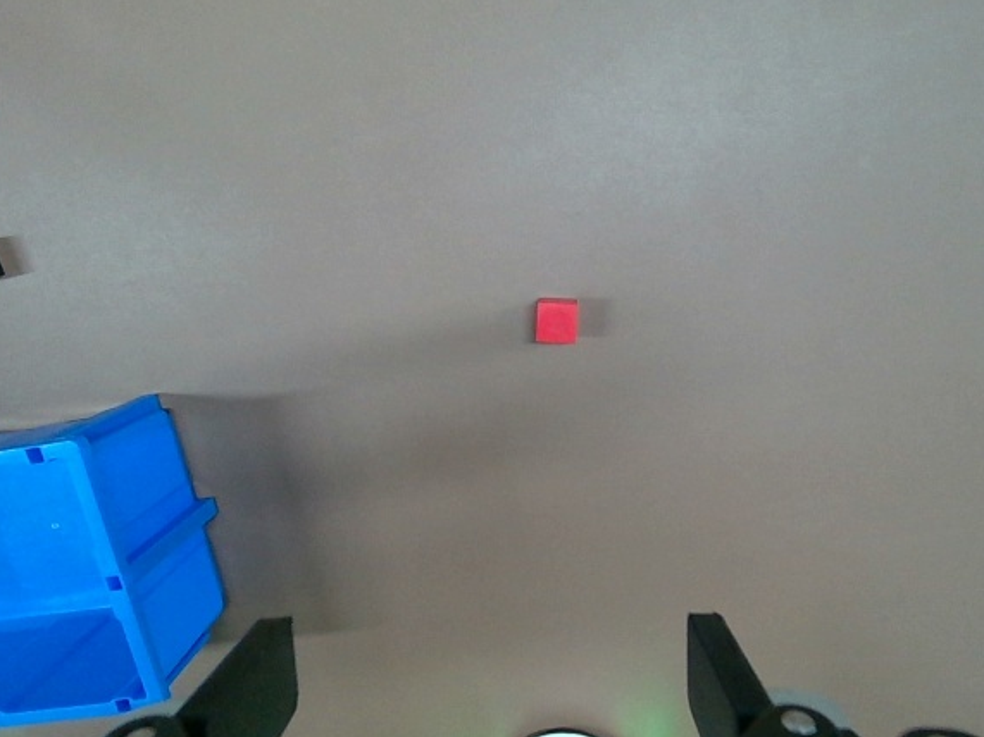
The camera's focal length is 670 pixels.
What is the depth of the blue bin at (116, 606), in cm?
57.2
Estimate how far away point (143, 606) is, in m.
0.560
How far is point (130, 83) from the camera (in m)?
0.583
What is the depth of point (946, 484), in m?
0.637
